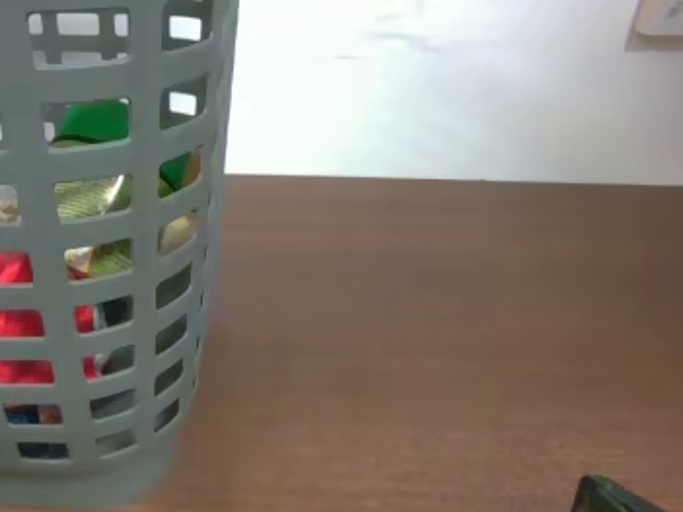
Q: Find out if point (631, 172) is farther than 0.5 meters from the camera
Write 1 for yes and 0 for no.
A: 1
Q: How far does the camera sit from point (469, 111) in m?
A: 0.615 meters
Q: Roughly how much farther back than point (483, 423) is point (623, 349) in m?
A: 0.075 meters
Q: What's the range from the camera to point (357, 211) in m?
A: 0.561 meters
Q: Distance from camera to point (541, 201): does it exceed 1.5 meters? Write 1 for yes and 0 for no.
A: 0
